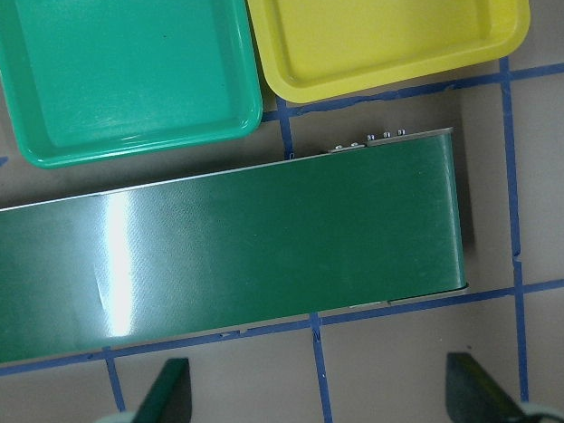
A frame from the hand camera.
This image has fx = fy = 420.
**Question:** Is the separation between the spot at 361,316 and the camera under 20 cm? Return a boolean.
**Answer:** False

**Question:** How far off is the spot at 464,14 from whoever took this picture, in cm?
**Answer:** 42.7 cm.

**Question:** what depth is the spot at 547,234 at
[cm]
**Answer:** 46.9 cm.

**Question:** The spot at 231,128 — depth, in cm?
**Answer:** 42.6 cm.

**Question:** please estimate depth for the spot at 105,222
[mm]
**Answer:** 394 mm.

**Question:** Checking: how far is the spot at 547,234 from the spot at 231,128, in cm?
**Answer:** 36.8 cm.

